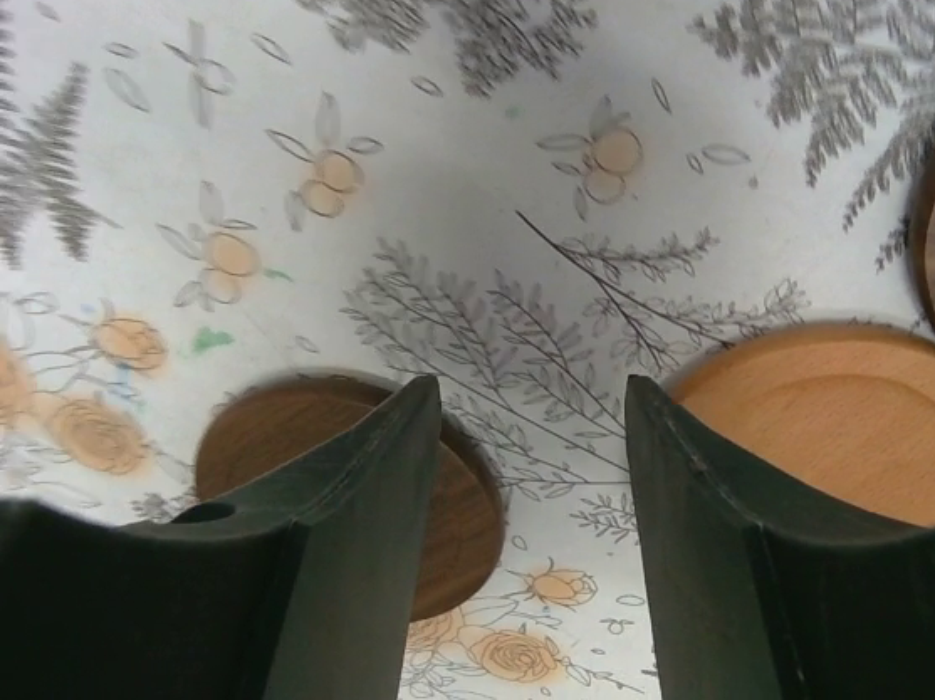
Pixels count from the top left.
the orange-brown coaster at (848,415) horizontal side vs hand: right
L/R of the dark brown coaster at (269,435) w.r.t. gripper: left
